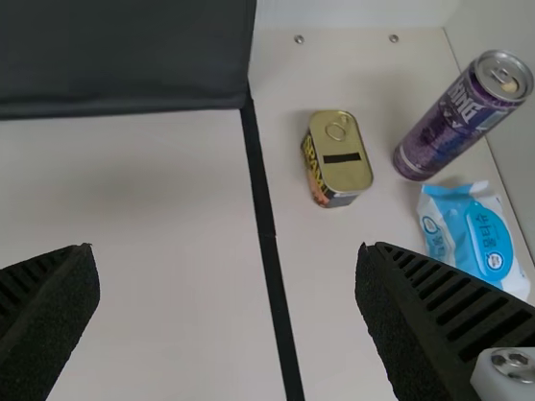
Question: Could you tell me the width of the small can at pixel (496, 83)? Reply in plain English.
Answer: 5.4cm wide.

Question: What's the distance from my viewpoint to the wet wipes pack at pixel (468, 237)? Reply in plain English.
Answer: Around 37.8cm.

